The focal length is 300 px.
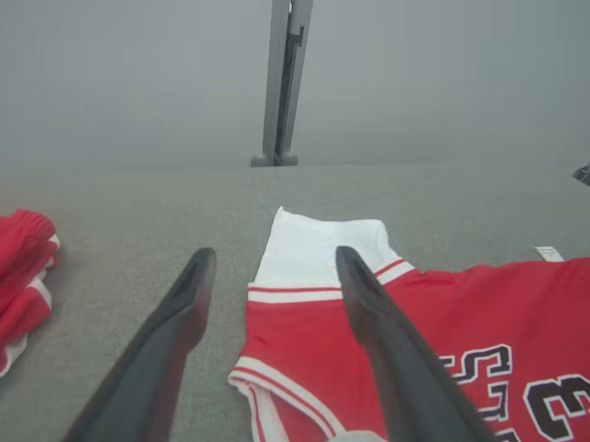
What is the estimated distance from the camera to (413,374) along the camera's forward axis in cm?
6.1

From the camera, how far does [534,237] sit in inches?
15.37

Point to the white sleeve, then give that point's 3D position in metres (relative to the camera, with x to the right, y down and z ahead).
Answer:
(318,251), at (0.022, 0.030, 0.297)

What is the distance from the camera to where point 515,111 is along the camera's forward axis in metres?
0.79

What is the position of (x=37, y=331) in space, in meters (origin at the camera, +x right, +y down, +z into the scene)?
(-0.189, 0.081, 0.202)

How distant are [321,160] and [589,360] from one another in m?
0.61

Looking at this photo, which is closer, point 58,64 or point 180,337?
point 180,337

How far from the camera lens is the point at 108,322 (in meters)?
0.22

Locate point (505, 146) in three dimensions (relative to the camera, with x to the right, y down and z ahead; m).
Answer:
(0.585, -0.208, 0.855)

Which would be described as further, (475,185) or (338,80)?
(338,80)

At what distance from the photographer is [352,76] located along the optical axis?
64.5 cm

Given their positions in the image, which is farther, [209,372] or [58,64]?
[58,64]

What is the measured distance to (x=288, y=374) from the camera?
0.20 metres

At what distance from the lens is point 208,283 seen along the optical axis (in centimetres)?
8.8

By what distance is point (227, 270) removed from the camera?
267 millimetres

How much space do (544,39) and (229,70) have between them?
69.8 cm

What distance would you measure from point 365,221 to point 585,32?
0.81 metres

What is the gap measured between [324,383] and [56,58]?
64.1cm
